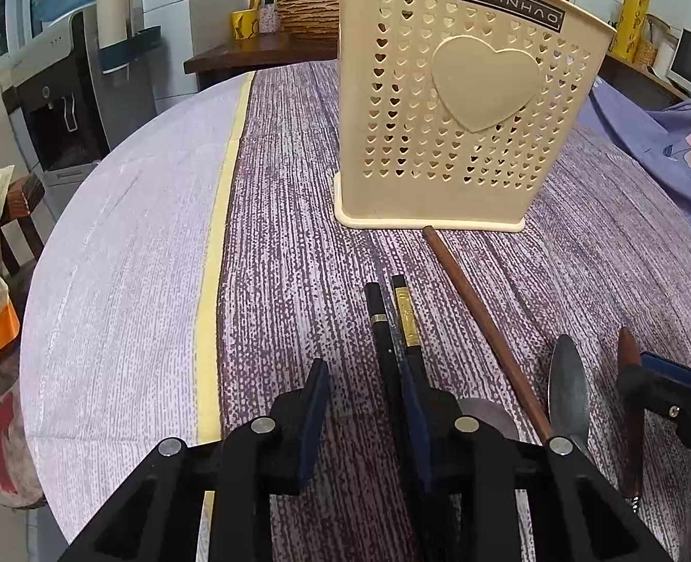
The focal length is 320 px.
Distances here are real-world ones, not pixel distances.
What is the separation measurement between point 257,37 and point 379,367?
1.040 m

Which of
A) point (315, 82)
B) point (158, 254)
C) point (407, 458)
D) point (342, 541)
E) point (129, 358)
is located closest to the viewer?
point (342, 541)

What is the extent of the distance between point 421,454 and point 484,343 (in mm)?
85

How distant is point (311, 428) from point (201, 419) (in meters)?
0.063

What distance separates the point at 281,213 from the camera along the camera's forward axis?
193mm

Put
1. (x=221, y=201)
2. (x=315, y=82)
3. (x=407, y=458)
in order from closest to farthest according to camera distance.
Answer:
(x=407, y=458), (x=221, y=201), (x=315, y=82)

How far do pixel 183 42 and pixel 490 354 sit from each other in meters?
0.961

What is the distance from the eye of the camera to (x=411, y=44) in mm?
102

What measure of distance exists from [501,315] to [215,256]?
0.161m

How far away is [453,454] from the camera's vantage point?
0.216 feet

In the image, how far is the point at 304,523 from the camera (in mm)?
91

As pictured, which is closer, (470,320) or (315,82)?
(470,320)

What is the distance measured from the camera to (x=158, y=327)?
0.464 ft

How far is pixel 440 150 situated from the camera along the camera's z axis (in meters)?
0.148

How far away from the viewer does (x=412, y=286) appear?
16.1 centimetres

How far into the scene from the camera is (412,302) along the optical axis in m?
0.155

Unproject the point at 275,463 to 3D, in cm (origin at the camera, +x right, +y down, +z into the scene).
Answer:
(-1.8, 4.4, 6.7)

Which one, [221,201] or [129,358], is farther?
[221,201]

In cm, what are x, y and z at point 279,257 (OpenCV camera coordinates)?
(-3.6, -1.3, 17.0)

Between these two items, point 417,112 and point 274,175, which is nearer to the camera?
point 417,112

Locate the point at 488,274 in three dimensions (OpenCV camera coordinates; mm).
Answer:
(81, -4, 168)

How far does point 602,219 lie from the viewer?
0.214 metres

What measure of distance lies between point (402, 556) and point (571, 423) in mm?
92
